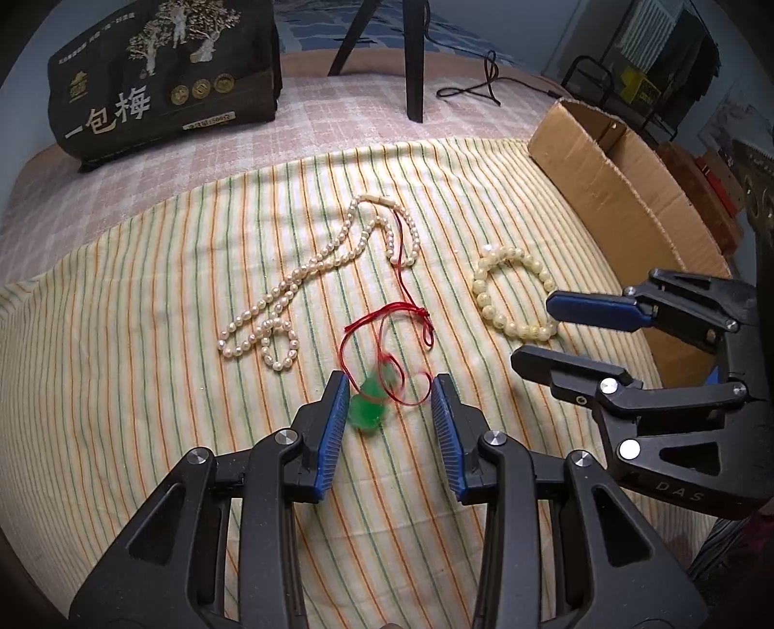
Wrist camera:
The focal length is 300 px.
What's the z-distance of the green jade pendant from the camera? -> 12 centimeters.
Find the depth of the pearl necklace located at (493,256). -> 16 centimeters.
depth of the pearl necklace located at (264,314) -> 13 centimeters.
